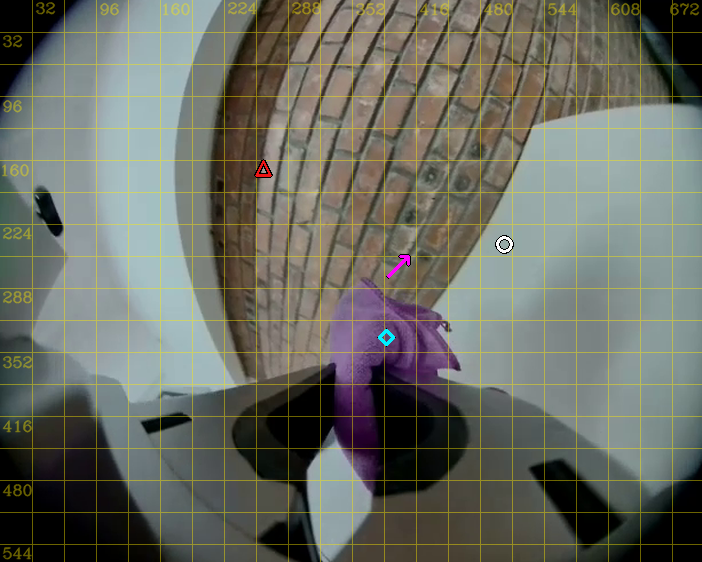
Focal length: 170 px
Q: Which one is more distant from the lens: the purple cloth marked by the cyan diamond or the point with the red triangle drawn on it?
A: Of the purple cloth marked by the cyan diamond and the point with the red triangle drawn on it, the one sitting further away is the point with the red triangle drawn on it.
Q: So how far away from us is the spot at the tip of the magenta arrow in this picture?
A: Along the camera's viewing axis, the spot at the tip of the magenta arrow is 384 millimetres out.
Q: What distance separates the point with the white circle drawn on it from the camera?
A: The point with the white circle drawn on it has a depth from the camera of 245 millimetres.
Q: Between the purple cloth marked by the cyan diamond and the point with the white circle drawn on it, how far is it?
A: The point with the white circle drawn on it and the purple cloth marked by the cyan diamond are 310 millimetres apart.
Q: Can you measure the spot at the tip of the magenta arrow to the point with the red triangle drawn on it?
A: From the spot at the tip of the magenta arrow to the point with the red triangle drawn on it it is 407 millimetres.
